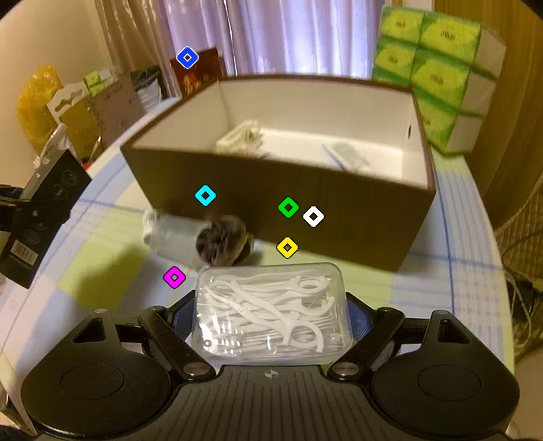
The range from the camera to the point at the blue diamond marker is 39.9 cm.
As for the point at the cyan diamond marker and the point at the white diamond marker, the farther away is the point at the cyan diamond marker.
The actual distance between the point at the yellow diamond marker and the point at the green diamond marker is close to 7.0 cm.
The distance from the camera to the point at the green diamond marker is 23.4 cm.
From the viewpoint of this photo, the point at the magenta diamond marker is 28.3 cm away.
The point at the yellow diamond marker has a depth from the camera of 29.1 cm.
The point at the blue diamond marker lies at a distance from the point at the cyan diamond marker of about 35.2 cm.
